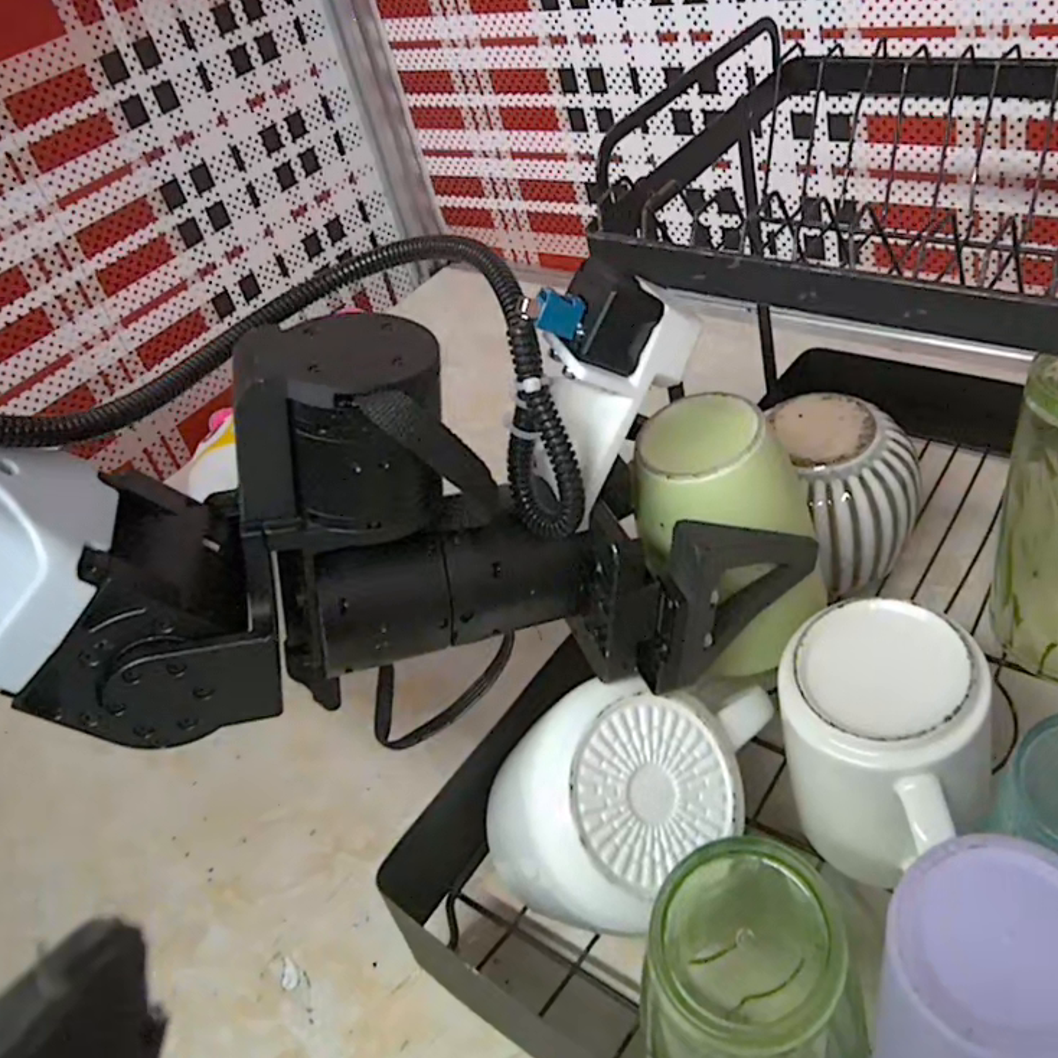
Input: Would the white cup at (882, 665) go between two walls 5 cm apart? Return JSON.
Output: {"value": false}
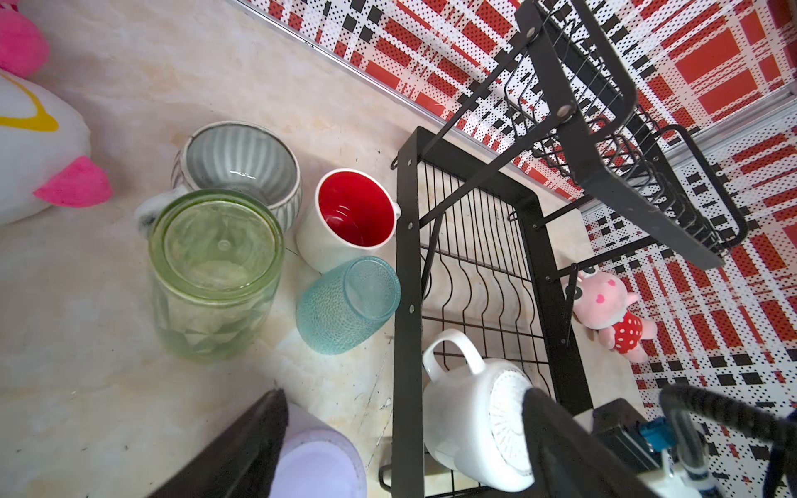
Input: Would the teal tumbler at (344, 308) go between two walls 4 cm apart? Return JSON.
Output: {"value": false}
